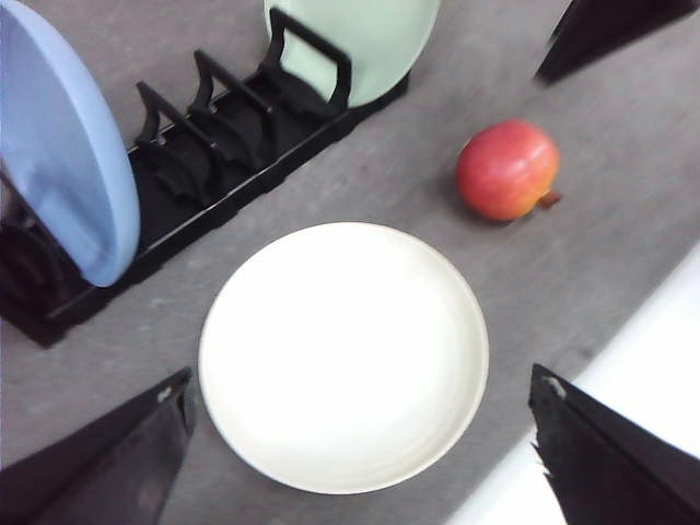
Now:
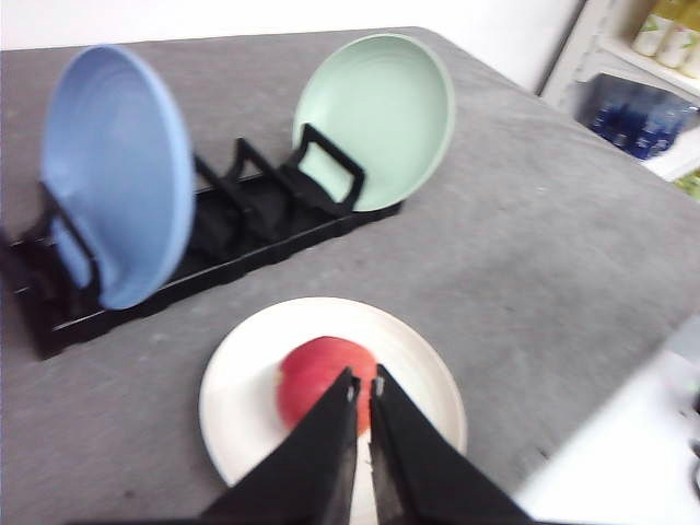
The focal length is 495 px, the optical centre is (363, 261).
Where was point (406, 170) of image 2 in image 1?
[396, 42]
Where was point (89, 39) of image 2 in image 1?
out of view
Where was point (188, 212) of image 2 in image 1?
[125, 181]
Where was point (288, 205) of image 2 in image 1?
[262, 123]
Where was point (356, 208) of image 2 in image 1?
[351, 102]
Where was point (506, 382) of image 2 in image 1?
[543, 279]
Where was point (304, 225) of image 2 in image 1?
[292, 139]
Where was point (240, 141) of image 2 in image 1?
[197, 55]
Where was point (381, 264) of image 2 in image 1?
[387, 165]
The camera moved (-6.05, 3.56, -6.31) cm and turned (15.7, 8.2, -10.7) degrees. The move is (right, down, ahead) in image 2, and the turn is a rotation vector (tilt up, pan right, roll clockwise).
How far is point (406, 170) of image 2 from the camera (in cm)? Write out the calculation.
Match in image 1: (396, 42)
Lens distortion: small
Corrected for the turn = (396, 42) rotated by (-15.7, -8.2, 10.7) degrees = (350, 193)
Parallax in x = 350 - 406 = -56 px
Pixels from centre = 350 - 363 = -13 px
Depth = (focal length * move right - pixels from centre * move ahead) / parallax = (495 * (-6.05) - (-13) * (-6.31)) / (-56) = (-2994.75 - 82.03) / (-56) = -3076.78 / (-56) = 54.9 cm
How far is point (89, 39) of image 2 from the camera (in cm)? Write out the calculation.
Match in image 1: out of view, so can't triangulate
Depth: about 72.7 cm
